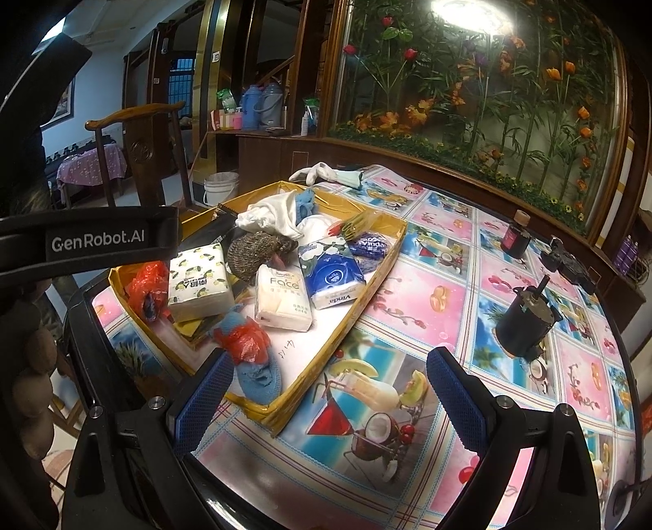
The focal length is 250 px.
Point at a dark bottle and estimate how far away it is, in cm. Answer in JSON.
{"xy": [516, 235], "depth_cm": 40.1}
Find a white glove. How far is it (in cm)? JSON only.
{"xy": [326, 173], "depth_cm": 52.5}
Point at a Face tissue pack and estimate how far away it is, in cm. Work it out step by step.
Pixel: (281, 302)
Edges: (255, 293), (309, 302)
Apparent size = sqrt((309 - 255)^2 + (302 - 293)^2) = 55 px
Actual size ≈ 4.9 cm
Distance from the camera = focal length * actual size / apparent size = 250 * 4.9 / 55 = 22.3 cm
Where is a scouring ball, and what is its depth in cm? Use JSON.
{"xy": [257, 255], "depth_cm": 24.1}
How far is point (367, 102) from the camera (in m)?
1.232
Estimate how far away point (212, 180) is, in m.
1.811
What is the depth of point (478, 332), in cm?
25.1
